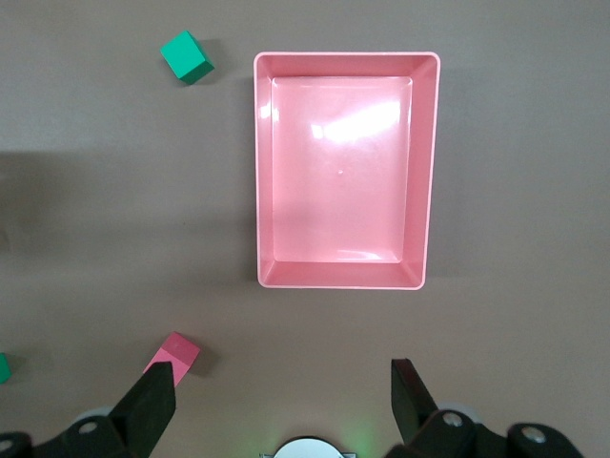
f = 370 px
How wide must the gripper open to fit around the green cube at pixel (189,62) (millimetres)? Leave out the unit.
54

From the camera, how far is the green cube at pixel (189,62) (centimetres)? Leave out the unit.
52.7

